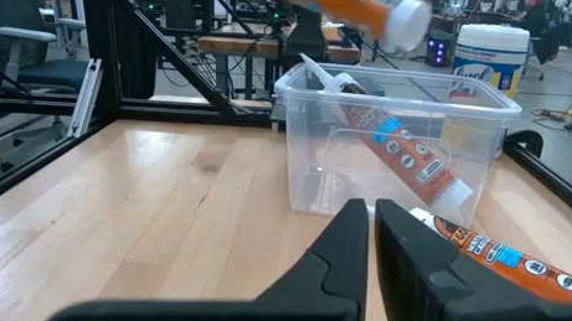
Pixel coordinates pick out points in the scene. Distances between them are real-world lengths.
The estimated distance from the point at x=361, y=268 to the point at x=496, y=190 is 55.6 cm.
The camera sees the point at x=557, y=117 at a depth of 298.2 cm.
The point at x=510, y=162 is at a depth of 63.7 cm.
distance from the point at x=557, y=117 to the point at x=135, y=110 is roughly 329.7 cm
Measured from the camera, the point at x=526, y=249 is 41.5 cm away.
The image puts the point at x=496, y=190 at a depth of 54.4 cm.
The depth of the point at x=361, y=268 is 6.7 cm.
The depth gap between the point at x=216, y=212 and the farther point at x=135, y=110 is 29.9 cm.
